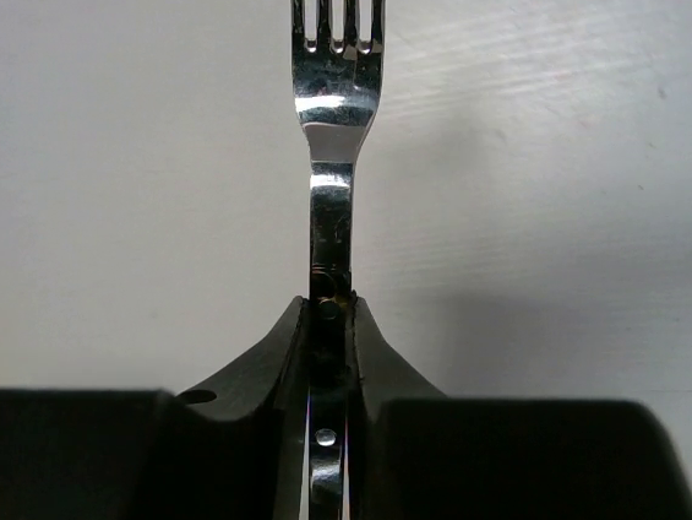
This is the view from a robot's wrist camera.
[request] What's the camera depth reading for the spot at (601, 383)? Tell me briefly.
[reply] About 21.5 cm from the camera.
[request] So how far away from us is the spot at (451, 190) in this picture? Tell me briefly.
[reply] Around 22.1 cm.
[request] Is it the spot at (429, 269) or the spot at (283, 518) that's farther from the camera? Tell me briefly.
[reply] Farther: the spot at (429, 269)
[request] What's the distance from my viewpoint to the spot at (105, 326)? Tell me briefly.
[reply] The spot at (105, 326) sits about 31.4 cm away.
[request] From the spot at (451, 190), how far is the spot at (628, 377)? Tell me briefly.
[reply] It comes to 11.5 cm.
